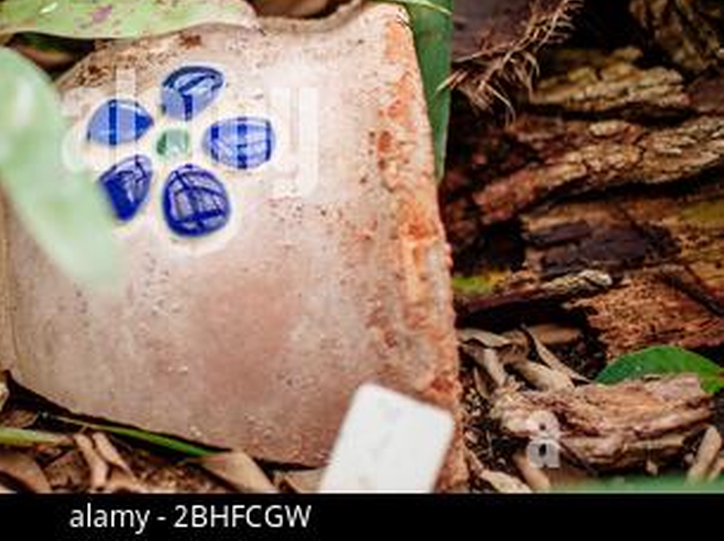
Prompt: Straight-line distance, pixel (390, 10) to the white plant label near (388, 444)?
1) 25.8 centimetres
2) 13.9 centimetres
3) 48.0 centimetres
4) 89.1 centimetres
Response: 2

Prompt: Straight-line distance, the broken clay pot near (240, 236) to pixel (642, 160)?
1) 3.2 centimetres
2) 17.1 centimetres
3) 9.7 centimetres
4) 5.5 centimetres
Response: 2

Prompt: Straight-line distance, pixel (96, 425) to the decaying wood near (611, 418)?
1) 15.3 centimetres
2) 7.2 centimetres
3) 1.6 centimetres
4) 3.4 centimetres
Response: 1

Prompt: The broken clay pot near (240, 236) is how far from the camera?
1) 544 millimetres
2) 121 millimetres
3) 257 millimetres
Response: 1

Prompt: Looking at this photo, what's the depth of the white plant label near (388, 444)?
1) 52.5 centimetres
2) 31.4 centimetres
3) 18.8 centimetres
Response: 1

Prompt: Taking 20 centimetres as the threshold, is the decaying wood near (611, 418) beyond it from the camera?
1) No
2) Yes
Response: 2

